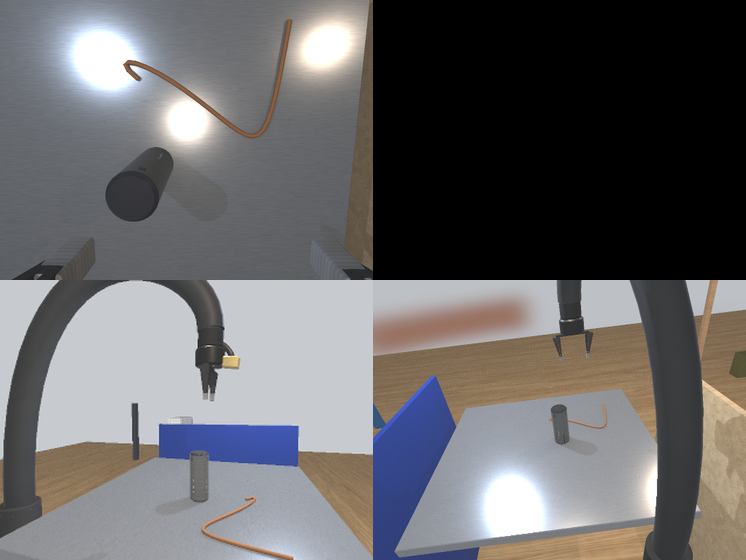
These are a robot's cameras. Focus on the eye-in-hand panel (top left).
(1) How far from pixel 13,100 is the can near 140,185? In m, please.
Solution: 0.270 metres
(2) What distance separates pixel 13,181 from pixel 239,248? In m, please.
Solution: 0.375 metres
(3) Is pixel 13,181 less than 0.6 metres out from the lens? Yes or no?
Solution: yes
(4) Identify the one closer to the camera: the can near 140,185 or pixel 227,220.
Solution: the can near 140,185
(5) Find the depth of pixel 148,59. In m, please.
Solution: 0.336 metres
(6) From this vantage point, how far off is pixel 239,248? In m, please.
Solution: 0.373 metres
